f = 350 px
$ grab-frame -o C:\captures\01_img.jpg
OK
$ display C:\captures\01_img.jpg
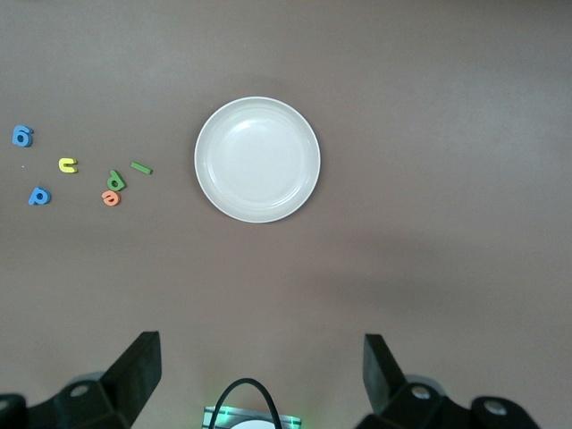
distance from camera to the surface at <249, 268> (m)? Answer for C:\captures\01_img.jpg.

About 0.615 m.

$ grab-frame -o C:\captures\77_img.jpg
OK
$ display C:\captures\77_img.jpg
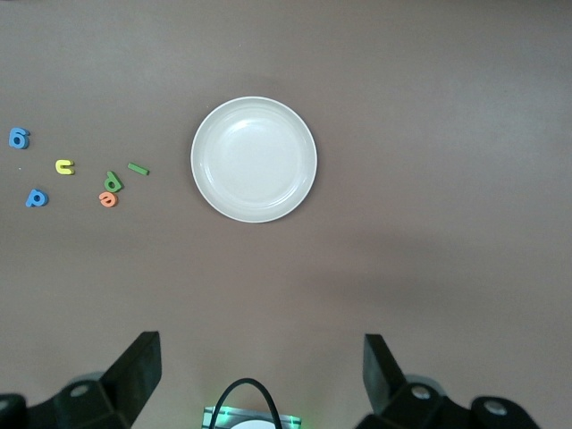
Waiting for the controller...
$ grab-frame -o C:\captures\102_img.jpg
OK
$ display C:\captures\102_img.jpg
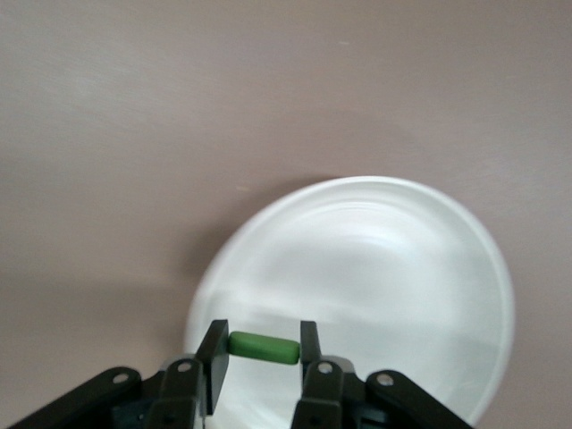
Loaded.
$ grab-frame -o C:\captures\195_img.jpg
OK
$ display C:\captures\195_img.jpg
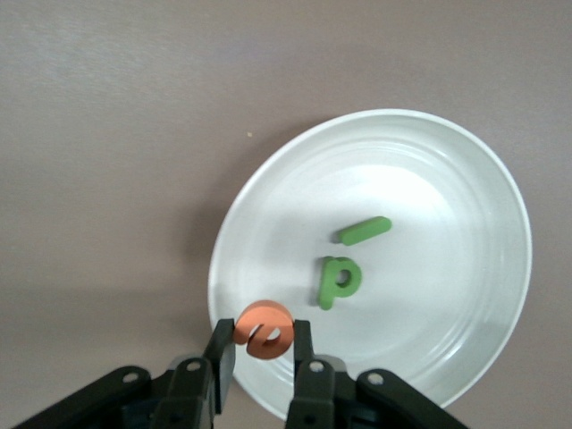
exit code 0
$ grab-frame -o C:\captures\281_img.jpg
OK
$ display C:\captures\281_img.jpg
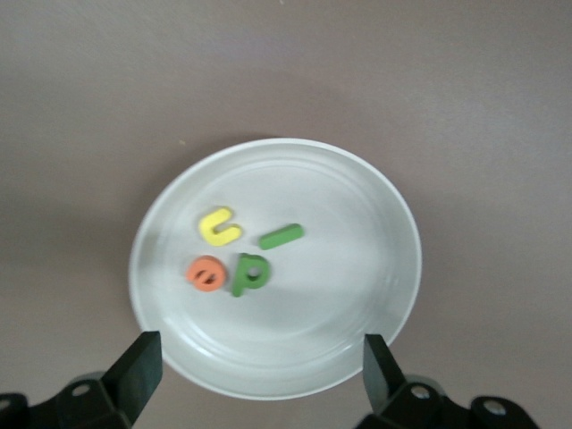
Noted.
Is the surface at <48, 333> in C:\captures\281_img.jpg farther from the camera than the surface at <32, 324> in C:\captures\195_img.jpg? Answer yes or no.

Yes.

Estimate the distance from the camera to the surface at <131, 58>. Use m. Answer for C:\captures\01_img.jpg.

About 0.533 m.

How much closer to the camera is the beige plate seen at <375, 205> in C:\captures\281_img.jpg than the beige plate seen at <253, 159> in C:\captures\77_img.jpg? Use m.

0.325 m.

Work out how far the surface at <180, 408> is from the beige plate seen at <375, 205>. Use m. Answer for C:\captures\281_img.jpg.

About 0.230 m.

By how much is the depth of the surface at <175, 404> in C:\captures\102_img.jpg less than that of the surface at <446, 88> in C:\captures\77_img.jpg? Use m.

0.460 m.

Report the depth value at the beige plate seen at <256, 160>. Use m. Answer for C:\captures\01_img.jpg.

About 0.568 m.

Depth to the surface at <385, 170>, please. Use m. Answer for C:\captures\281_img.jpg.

About 0.250 m.

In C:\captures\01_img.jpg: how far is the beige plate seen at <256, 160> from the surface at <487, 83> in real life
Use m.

About 0.391 m.

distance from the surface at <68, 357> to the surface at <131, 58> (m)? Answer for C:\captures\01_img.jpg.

About 0.553 m.

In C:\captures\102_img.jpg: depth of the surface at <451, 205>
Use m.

About 0.203 m.

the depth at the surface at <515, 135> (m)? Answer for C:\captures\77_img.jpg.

About 0.571 m.

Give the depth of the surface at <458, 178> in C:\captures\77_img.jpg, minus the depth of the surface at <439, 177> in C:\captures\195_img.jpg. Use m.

0.371 m.

